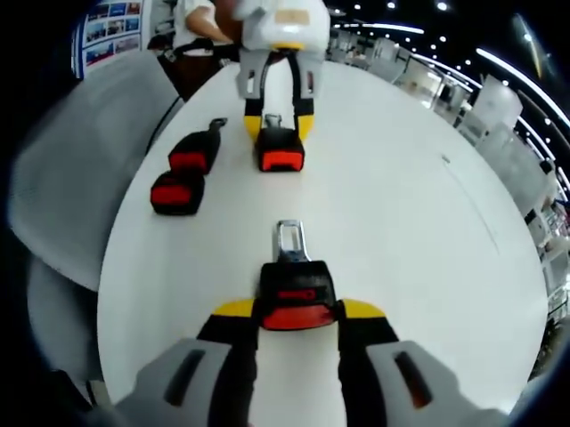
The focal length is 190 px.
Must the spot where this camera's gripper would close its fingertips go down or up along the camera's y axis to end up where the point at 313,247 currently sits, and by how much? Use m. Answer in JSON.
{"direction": "up", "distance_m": 0.036}

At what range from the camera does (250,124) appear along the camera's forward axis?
201mm

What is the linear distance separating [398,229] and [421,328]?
4.30 inches

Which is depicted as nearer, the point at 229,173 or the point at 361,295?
the point at 361,295

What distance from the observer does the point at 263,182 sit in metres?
0.20

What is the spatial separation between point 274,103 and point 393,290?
39.2 centimetres

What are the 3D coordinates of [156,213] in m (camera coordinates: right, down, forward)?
(-0.140, -0.004, 0.161)

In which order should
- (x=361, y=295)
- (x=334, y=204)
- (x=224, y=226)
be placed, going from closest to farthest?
(x=361, y=295) < (x=224, y=226) < (x=334, y=204)

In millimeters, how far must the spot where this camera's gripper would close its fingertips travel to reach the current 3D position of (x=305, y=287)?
24

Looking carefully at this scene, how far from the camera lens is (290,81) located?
0.50 meters

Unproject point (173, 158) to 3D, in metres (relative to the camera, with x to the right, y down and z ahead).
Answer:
(-0.128, -0.065, 0.170)

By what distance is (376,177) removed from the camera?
23.1 centimetres

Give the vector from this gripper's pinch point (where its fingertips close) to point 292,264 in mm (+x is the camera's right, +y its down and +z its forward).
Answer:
(-3, -30, 0)

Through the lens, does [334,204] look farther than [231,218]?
Yes

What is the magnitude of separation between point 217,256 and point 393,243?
0.17 m

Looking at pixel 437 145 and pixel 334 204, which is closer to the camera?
pixel 334 204

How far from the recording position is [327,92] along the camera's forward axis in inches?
17.85

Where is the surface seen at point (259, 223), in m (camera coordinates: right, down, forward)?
(-0.028, 0.005, 0.169)

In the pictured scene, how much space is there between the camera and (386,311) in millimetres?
130

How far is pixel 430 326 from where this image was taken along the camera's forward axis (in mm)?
120

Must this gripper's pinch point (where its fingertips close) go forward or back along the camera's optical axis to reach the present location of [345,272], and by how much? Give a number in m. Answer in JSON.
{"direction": "forward", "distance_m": 0.024}

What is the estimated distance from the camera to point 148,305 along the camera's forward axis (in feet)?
0.36

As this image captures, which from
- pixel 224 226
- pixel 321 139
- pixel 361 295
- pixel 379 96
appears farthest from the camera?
pixel 379 96

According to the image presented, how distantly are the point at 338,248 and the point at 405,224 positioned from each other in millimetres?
96

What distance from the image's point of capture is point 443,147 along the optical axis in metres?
0.39

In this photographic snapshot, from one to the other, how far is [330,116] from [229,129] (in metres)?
0.20

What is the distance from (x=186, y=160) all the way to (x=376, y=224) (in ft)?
0.70
